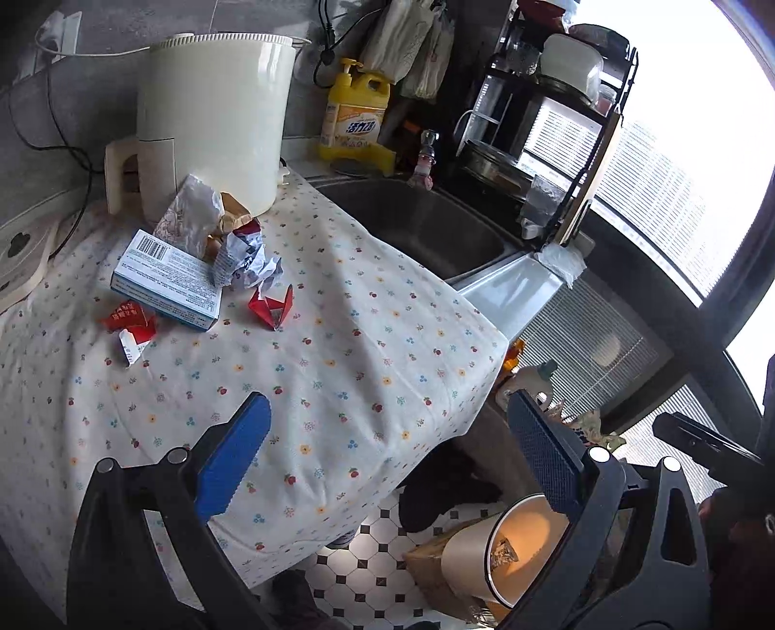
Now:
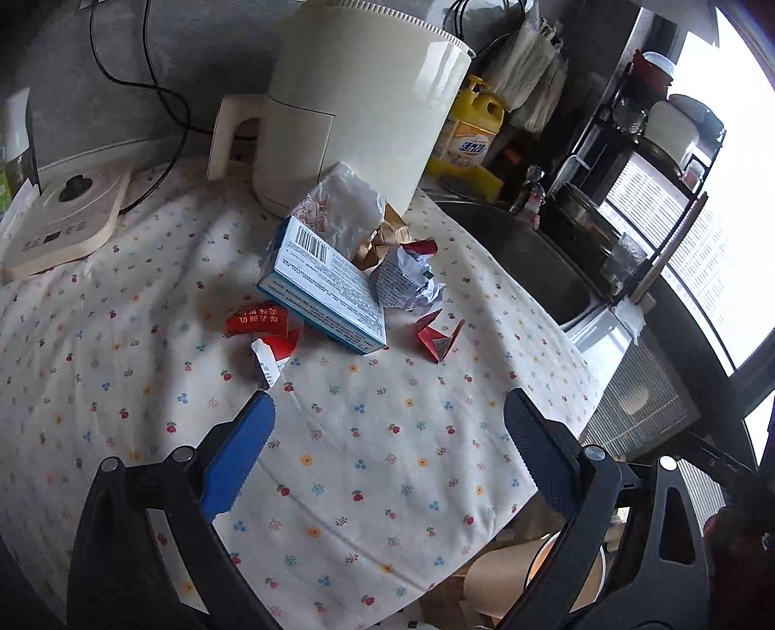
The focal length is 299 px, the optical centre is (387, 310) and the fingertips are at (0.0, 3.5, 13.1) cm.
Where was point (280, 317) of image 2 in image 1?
[137, 310]
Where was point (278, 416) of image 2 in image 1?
[136, 386]
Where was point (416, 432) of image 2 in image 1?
[242, 393]
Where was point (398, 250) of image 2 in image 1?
[228, 235]
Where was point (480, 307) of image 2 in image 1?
[330, 272]
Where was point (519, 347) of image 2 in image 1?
[373, 304]
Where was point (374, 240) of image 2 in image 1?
[215, 232]
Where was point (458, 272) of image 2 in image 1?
[315, 244]
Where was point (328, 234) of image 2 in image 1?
[181, 237]
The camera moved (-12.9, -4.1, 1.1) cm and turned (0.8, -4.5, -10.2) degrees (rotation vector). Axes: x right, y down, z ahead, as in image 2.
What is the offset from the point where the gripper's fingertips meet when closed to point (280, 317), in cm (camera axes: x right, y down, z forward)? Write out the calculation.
Same point in image 1: (137, 310)
Lens distortion: too large to triangulate
Depth by eye ≈ 20.5 cm
Right of the camera ≈ -7.7 cm
Down from the camera ≈ 0.5 cm
From the fingertips = (right, down, depth) − fingertips = (-7.7, 0.5, 20.5) − (0.0, 3.5, 13.1) = (-7.7, -3.0, 7.4) cm
Would closing now pinch that exact spot? no
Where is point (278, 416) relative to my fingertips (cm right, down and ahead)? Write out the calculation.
Same point in image 1: (136, 386)
Lens distortion: too large to triangulate
Depth by eye ≈ 18.0 cm
Right of the camera ≈ -7.2 cm
Down from the camera ≈ 7.0 cm
From the fingertips = (right, down, depth) − fingertips = (-7.2, 7.0, 18.0) − (0.0, 3.5, 13.1) = (-7.2, 3.5, 4.9) cm
Would closing now pinch that exact spot? no
